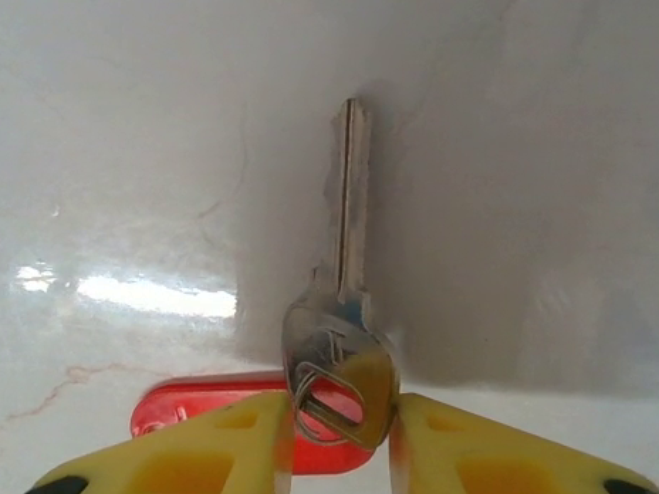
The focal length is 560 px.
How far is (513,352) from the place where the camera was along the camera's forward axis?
9.8 centimetres

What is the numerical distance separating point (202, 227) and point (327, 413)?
0.037 meters

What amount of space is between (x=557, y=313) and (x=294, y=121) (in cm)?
5.4

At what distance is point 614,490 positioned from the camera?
0.207 ft

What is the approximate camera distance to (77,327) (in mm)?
107

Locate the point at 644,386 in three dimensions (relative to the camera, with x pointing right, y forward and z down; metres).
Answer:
(0.055, 0.098, 0.025)

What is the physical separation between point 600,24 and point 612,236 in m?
0.032

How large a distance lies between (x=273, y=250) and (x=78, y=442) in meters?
0.063

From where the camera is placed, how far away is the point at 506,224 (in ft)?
0.291

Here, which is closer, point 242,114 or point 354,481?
point 242,114

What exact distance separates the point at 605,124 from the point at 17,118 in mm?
92

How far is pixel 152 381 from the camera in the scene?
0.110 metres

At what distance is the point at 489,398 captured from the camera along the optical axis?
0.338 feet

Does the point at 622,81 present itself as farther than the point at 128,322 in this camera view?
No

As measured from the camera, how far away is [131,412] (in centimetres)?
11.4

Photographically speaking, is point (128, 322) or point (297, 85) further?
point (128, 322)

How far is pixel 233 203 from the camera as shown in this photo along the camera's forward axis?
0.303 feet

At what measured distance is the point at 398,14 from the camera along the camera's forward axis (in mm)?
77

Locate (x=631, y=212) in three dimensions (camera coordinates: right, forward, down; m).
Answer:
(0.047, 0.086, -0.005)

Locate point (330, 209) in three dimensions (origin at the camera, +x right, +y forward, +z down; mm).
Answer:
(0, 91, -6)

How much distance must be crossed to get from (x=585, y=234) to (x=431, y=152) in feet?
0.092
